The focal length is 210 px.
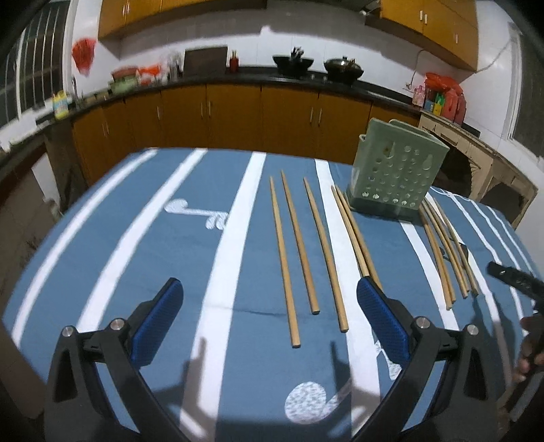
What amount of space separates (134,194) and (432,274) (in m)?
0.473

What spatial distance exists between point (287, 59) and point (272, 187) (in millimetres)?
1395

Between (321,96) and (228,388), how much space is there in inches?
58.37

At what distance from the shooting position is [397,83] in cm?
142.5

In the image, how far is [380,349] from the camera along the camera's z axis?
0.486 feet

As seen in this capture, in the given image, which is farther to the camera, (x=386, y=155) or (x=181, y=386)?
(x=386, y=155)

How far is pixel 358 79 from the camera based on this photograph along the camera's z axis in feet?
4.868

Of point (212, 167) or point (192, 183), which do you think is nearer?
point (192, 183)

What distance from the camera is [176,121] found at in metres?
1.347

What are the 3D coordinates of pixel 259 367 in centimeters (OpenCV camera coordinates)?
(-1.0, 11.7, 13.7)

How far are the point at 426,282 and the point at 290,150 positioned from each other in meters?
1.408

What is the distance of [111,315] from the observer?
0.146 metres

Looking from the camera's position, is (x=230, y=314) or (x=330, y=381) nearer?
(x=330, y=381)

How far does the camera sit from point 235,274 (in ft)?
0.681

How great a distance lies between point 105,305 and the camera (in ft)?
0.497

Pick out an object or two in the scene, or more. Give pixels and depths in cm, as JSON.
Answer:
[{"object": "green holder", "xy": [396, 173], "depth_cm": 25.8}, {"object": "blue tablecloth", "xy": [136, 238], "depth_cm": 22.6}]

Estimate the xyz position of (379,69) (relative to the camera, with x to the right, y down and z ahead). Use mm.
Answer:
(1022, -1438, 1379)

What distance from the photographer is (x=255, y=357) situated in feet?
0.472
